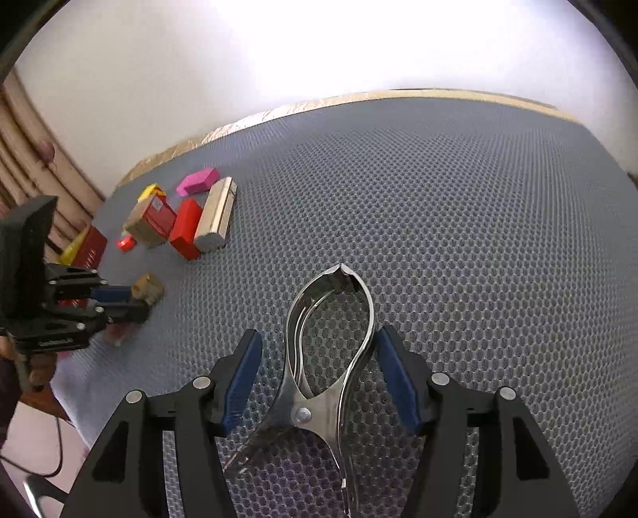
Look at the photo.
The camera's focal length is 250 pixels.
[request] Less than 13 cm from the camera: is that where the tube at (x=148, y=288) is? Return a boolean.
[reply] False
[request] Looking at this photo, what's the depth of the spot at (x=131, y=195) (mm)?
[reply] 452 mm
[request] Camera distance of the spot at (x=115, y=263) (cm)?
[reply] 30 cm
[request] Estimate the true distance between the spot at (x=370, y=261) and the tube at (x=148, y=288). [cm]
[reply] 21 cm
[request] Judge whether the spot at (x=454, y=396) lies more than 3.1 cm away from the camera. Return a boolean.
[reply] True
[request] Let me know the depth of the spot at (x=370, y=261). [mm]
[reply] 177 mm
